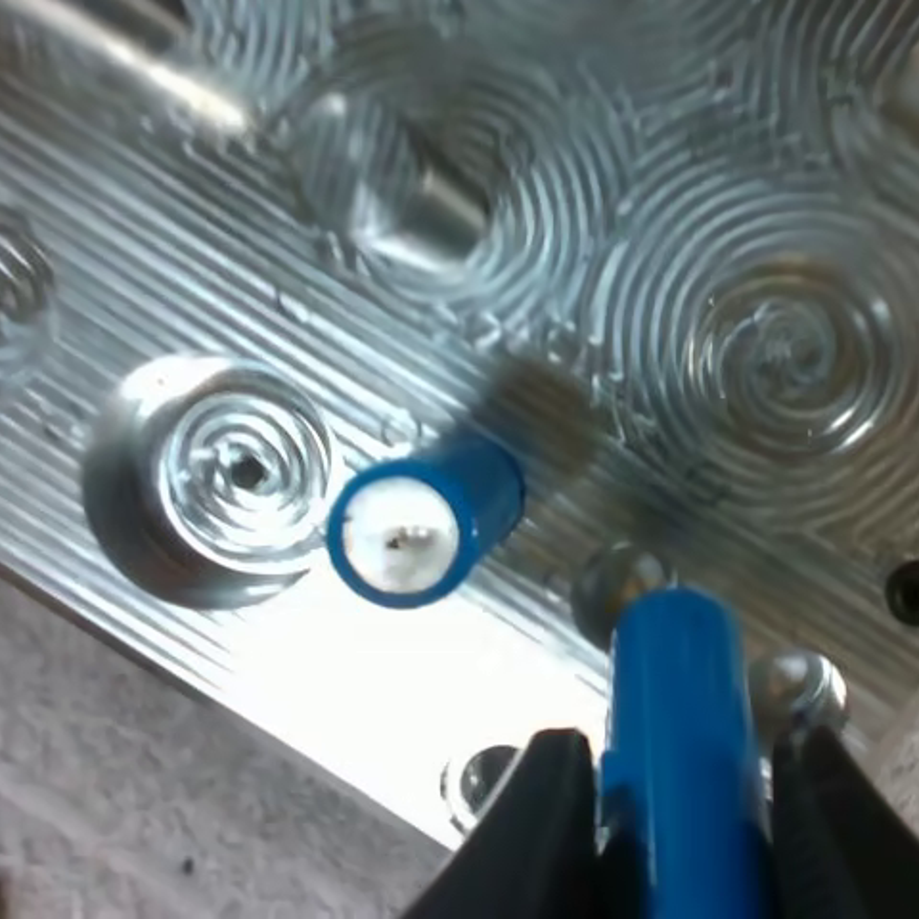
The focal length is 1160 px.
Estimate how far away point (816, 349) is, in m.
0.180
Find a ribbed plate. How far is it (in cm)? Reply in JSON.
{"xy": [761, 339], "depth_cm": 18.0}
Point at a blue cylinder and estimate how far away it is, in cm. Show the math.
Location: (416, 517)
Edge pixels: (407, 459), (450, 589)
Apparent span = √((450 − 407)² + (589 − 459)²) = 137 px
True span ≈ 1.6 cm
Depth = focal length × true span / apparent span = 1160 × 1.6 / 137 = 13.5 cm
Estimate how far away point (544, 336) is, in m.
0.180
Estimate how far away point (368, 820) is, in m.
0.249
